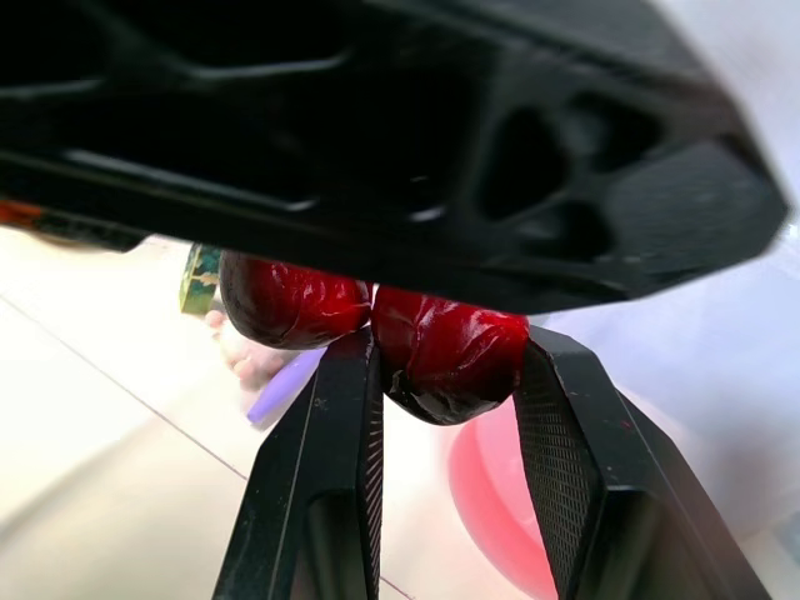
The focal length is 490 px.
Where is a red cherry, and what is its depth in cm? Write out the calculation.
Position in the image: (281, 305)
Opposite edges: (222, 292), (364, 324)
Apparent size = √((364 - 222)² + (324 - 292)²) = 146 px
Real size ≈ 2.7 cm
Depth = focal length · real size / apparent size = 490 · 2.7 / 146 = 9.1 cm
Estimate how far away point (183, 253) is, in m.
0.412
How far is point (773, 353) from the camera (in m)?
0.200
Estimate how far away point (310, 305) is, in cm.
8.6
